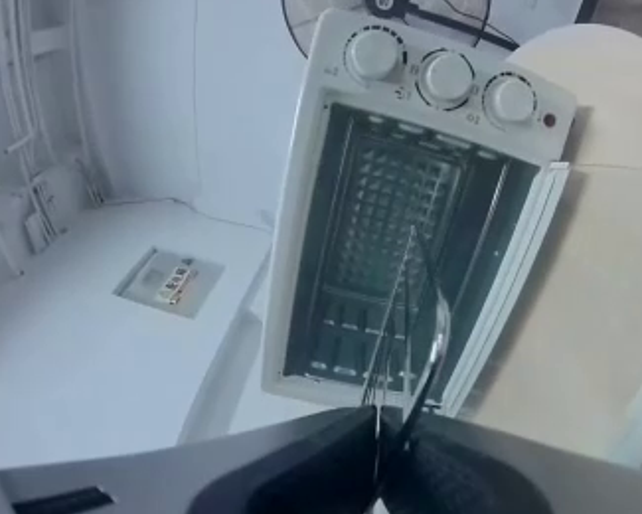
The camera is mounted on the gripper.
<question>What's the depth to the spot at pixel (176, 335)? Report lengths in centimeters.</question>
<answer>151.7cm</answer>
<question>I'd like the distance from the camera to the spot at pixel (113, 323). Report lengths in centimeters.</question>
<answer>151.9cm</answer>
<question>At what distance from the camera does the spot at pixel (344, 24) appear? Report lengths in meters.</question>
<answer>0.213m</answer>
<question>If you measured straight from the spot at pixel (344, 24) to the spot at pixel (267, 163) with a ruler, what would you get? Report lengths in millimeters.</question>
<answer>1824mm</answer>
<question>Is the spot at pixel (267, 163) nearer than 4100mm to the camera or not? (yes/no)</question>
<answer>yes</answer>
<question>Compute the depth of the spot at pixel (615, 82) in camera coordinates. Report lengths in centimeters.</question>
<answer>17.9cm</answer>
